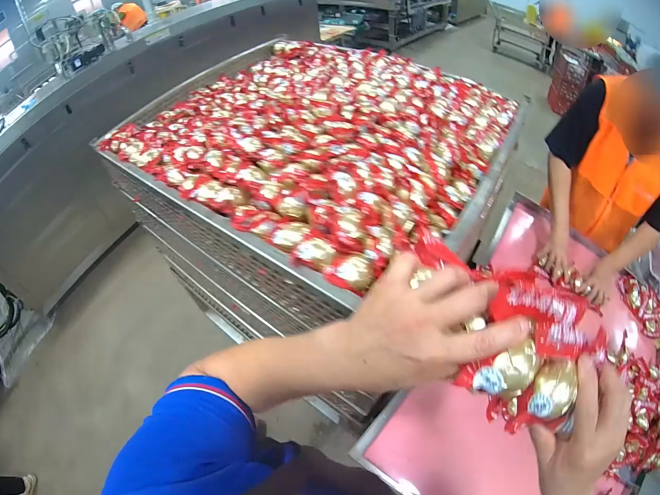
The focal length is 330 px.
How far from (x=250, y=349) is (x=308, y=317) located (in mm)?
178

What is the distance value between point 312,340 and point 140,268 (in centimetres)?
209.4

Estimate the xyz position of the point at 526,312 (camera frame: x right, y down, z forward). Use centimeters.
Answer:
(14.9, 4.5, 21.2)

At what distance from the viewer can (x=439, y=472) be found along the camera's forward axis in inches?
22.74

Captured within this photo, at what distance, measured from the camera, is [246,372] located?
296 millimetres

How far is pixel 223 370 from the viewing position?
0.312 meters

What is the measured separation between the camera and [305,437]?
1324 mm

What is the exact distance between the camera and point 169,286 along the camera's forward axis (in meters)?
1.918

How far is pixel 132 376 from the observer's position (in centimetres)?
164.3

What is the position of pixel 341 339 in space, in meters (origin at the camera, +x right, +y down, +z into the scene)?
(0.010, 0.071, 0.249)

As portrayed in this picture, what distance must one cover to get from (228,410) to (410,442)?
528 millimetres

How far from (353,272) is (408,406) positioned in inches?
17.34

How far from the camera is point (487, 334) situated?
194mm

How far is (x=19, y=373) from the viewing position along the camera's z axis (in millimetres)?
1323

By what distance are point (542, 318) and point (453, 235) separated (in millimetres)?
218

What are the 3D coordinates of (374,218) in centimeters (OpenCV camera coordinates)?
(6.2, -4.0, 44.7)

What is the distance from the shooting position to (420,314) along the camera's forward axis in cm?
21.3

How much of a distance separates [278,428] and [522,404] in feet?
4.790
